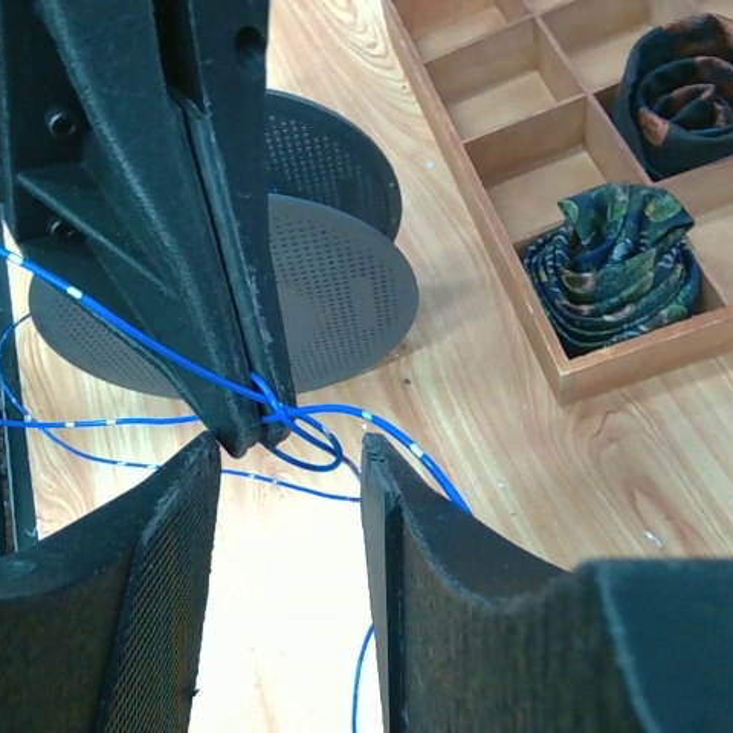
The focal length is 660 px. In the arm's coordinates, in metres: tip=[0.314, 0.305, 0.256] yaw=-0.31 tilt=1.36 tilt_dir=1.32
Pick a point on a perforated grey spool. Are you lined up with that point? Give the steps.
Perforated grey spool: at (345, 278)
Spot straight below the gripper: (293, 448)
Gap right in the image ≈ -0.016 m (measured parallel to the ground, though from here the point appears right of the landing spot)
Gap up in the image ≈ 0.134 m
Image right, in the arm's axes = (cos(yaw), sin(yaw)) = (cos(-0.31), sin(-0.31)) = (0.952, -0.305)
Image up, in the arm's axes = (-sin(yaw), cos(yaw)) = (0.305, 0.952)
Move = gap right · image right + gap up · image up = -0.016 · (0.952, -0.305) + 0.134 · (0.305, 0.952) = (0.026, 0.132) m
New position = tip + move = (0.314, 0.305) + (0.026, 0.132) = (0.340, 0.437) m
Distance to move = √(0.026² + 0.132²) = 0.135 m
Lined up (within 0.02 m)? 0.135 ≥ 0.02, so no
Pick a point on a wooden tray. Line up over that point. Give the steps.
Wooden tray: at (512, 61)
Spot straight below the gripper: (293, 448)
Gap right in the image ≈ 0.093 m
Gap up in the image ≈ 0.367 m
Image right, in the arm's axes = (cos(yaw), sin(yaw)) = (cos(-0.31), sin(-0.31)) = (0.952, -0.305)
Image up, in the arm's axes = (-sin(yaw), cos(yaw)) = (0.305, 0.952)
Move = gap right · image right + gap up · image up = 0.093 · (0.952, -0.305) + 0.367 · (0.305, 0.952) = (0.200, 0.321) m
New position = tip + move = (0.314, 0.305) + (0.200, 0.321) = (0.514, 0.626) m
Distance to move = √(0.200² + 0.321²) = 0.378 m
Lined up to begin with (within 0.02 m)? 0.378 ≥ 0.02, so no
